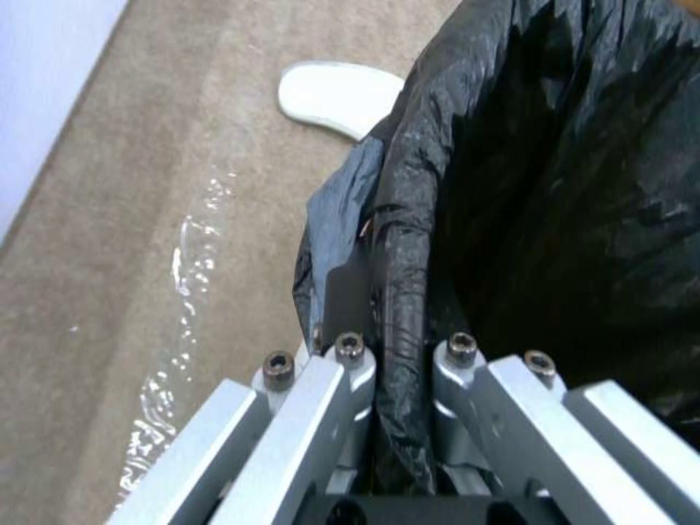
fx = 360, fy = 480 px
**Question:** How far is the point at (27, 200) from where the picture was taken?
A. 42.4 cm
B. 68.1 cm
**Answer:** A. 42.4 cm

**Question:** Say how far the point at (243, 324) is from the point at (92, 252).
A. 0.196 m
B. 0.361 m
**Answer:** A. 0.196 m

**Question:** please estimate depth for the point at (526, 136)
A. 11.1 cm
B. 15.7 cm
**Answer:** B. 15.7 cm

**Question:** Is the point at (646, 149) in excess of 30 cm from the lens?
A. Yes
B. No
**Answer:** B. No

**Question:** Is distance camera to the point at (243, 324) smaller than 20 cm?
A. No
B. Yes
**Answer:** A. No

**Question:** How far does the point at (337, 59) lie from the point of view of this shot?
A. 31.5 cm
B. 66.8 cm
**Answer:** B. 66.8 cm

